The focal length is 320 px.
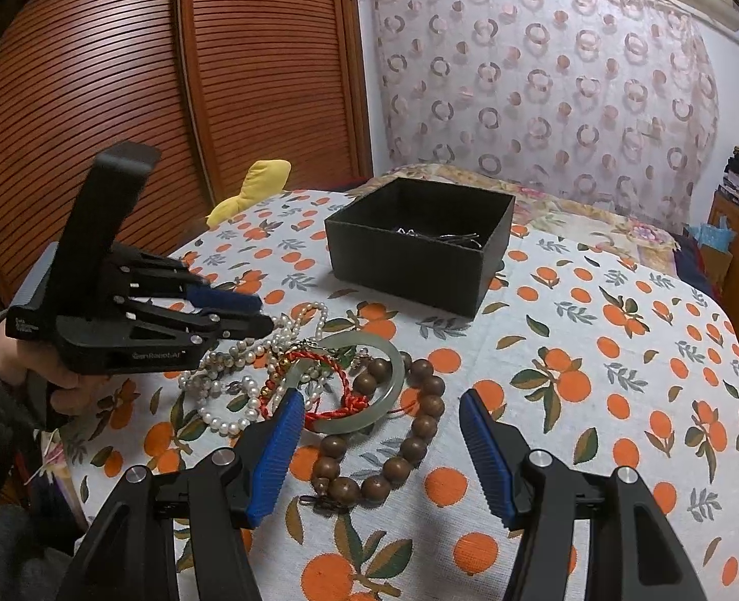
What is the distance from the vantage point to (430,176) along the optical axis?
128.9cm

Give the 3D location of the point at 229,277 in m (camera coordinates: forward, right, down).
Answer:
(0.306, -0.146, -0.025)

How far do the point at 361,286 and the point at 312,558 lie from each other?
20.7 centimetres

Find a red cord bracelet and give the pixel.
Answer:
(332, 409)

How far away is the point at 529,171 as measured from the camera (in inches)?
68.60

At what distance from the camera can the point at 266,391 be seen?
181mm

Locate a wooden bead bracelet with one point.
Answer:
(425, 423)

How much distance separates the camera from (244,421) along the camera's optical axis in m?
0.169

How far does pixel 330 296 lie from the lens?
0.260 m

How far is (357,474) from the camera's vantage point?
14.2cm

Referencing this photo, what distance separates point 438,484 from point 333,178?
1298mm

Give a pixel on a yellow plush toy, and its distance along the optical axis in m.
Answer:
[261,182], 0.621 m

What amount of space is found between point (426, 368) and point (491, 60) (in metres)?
2.116

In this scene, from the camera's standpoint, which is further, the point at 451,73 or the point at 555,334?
the point at 451,73

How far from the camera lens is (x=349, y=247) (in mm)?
247

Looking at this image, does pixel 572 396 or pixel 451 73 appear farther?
pixel 451 73

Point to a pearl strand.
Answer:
[225,417]

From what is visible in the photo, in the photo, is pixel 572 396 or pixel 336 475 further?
pixel 572 396

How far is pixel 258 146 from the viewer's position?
0.901 metres

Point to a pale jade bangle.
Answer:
[394,376]

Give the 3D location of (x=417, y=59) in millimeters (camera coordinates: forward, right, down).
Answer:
(1663, 300, -1647)

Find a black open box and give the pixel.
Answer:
(419, 258)

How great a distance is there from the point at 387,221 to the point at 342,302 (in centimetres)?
11.8
